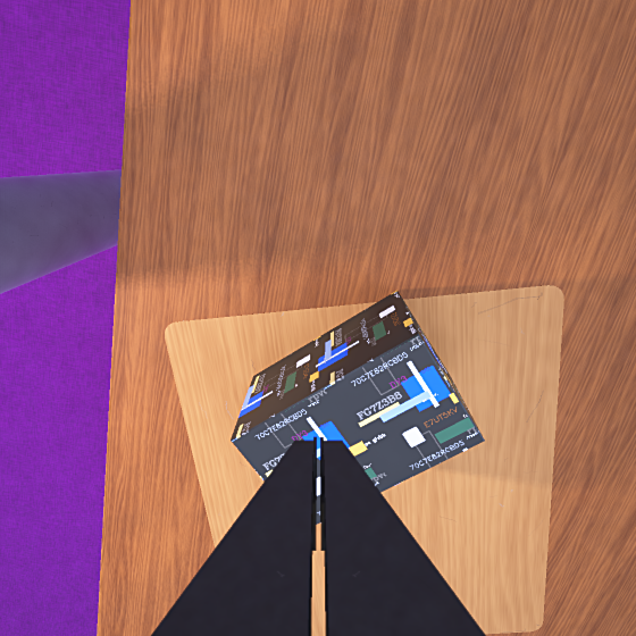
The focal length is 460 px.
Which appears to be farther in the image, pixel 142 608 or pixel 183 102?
pixel 142 608

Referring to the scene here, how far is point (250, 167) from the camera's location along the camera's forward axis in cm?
27.7

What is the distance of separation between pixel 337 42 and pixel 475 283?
6.43 inches

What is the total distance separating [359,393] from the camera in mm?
236

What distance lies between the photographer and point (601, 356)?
1.018 ft

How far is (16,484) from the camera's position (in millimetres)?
1482

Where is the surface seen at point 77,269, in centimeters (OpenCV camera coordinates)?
(-64.5, -13.0, 123.8)

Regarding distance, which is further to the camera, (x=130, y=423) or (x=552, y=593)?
(x=552, y=593)

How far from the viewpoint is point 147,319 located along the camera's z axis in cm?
31.1

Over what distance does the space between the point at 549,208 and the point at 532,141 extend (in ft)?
0.135

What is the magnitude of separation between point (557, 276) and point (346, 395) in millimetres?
162

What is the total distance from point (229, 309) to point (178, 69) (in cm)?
14.4

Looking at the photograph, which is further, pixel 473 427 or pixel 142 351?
pixel 142 351

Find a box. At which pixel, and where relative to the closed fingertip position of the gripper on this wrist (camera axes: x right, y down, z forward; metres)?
[360, 400], offset (0.022, 0.010, 0.129)

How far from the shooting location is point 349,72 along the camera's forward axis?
0.258 m

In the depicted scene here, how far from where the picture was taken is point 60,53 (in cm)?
106.7

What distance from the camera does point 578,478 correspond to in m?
0.343

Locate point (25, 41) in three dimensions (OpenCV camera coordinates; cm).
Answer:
(-67.3, -63.6, 106.0)
